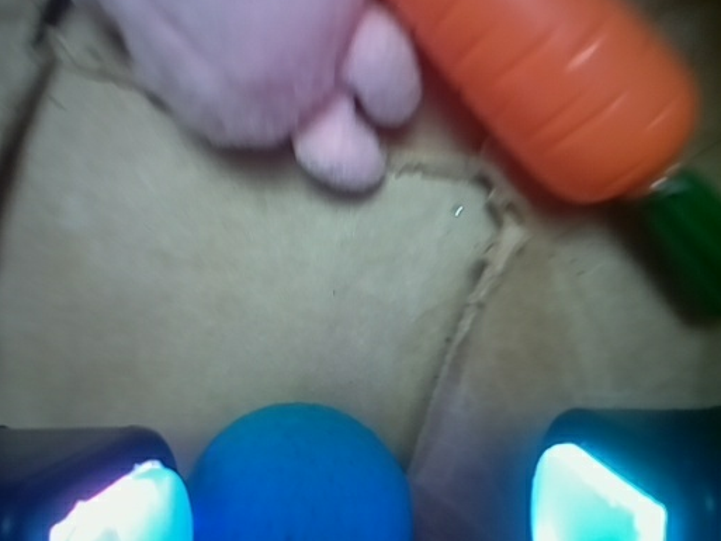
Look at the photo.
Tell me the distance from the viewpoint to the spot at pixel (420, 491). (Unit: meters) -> 0.095 m.
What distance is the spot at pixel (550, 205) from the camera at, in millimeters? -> 98 mm.
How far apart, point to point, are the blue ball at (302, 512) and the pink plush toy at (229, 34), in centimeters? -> 7.4 cm.
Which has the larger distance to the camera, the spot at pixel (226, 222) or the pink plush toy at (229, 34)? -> The spot at pixel (226, 222).
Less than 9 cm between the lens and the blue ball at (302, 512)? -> Yes.
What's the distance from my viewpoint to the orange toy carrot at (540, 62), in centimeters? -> 7.2 cm.
